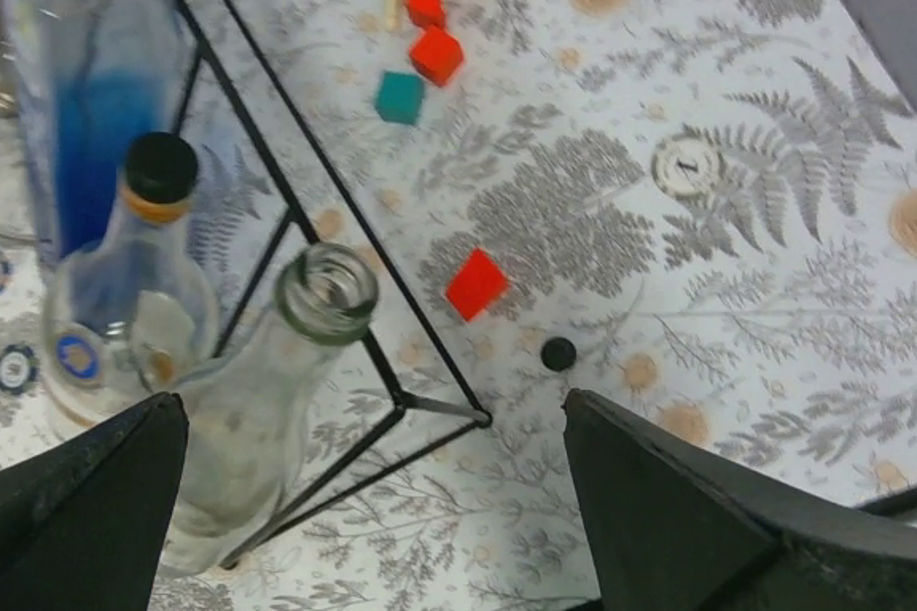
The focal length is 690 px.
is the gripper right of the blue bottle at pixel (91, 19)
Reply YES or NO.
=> YES
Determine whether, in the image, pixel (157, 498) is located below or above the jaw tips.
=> below
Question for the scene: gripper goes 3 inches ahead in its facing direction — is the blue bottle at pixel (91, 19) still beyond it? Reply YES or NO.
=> YES
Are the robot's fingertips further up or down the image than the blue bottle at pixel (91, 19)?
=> down
